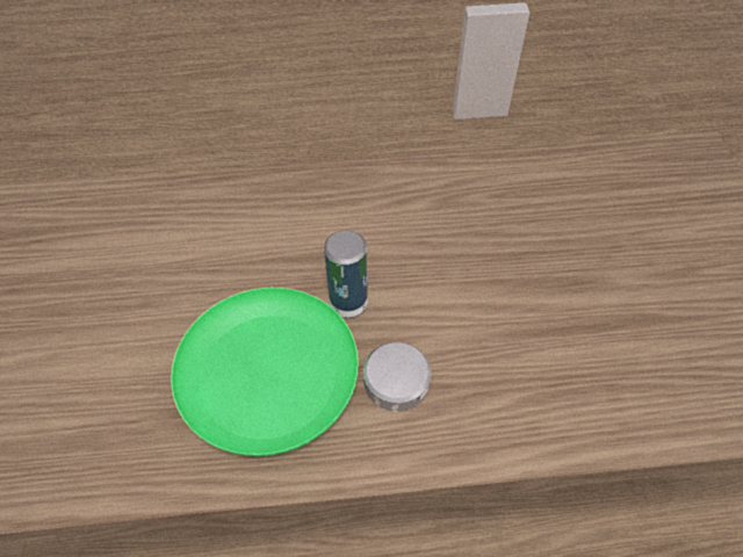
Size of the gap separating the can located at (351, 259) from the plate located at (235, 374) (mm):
6
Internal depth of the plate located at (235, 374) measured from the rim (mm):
27
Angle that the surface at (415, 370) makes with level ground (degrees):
0
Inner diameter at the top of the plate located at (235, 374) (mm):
232
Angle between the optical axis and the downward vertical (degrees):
35
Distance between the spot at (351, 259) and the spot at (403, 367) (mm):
152
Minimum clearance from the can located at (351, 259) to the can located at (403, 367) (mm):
68
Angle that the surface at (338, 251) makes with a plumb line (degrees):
89
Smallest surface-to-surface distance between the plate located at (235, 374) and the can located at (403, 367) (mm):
7
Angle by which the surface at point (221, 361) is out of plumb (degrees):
90
